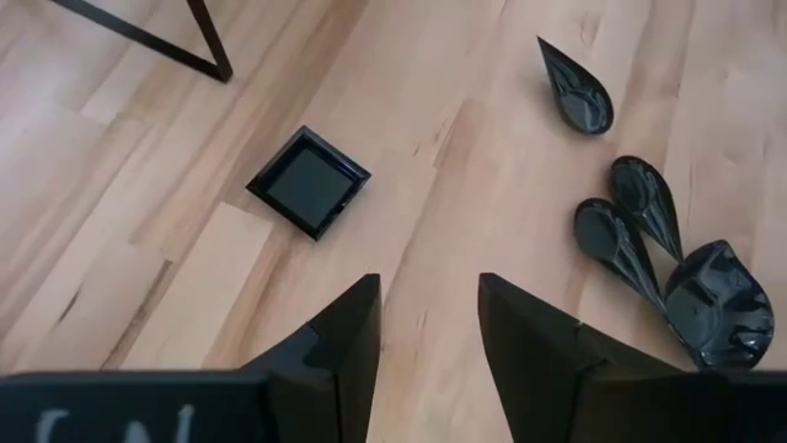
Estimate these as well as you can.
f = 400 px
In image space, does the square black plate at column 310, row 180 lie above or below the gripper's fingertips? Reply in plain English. The square black plate at column 310, row 180 appears above the gripper's fingertips in the picture.
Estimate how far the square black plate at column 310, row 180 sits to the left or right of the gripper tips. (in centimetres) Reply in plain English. Just about 7.3 cm to the left.
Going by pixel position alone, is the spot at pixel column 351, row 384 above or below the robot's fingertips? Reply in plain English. In the 2D image, the spot at pixel column 351, row 384 is below the robot's fingertips.
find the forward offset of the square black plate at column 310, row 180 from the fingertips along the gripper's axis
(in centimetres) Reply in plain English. Estimated 18.5 cm.
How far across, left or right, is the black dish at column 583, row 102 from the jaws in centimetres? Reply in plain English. Close to 14.7 cm to the right.
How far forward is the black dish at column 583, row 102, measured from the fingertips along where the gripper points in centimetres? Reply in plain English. Still 25.5 cm.
